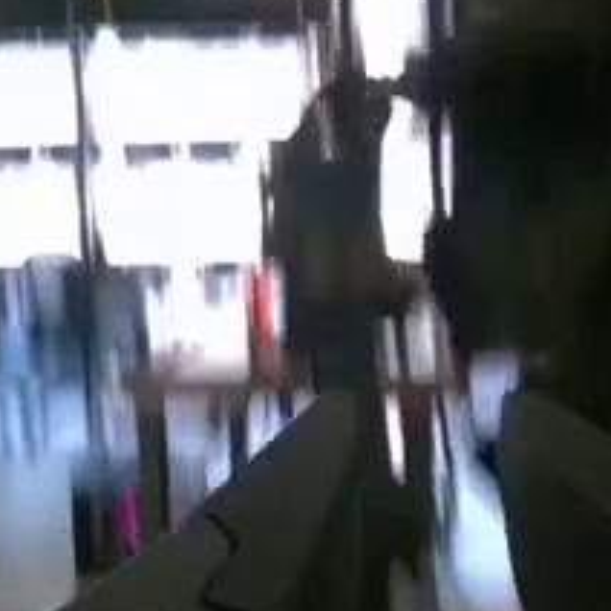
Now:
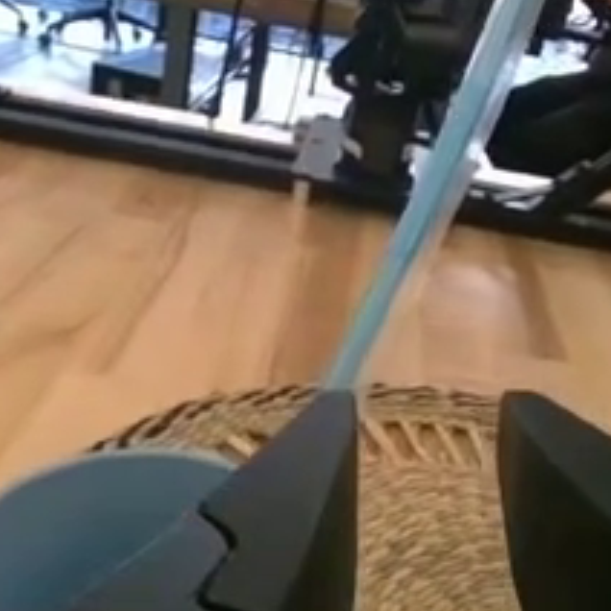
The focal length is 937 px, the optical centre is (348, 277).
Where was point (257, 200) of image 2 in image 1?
out of view
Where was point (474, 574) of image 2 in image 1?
out of view
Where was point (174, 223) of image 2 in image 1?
out of view
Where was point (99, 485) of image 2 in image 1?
out of view
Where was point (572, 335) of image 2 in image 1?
out of view
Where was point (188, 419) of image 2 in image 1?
out of view
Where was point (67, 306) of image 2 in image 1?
out of view
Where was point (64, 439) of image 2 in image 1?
out of view
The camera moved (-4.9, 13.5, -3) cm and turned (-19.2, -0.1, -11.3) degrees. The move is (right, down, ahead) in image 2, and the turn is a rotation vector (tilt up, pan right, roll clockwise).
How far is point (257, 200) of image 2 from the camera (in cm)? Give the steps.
Match in image 1: out of view, so can't triangulate
Estimated depth ≈ 72.3 cm
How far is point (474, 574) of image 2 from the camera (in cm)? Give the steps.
Match in image 1: out of view, so can't triangulate
Estimated depth ≈ 35.8 cm
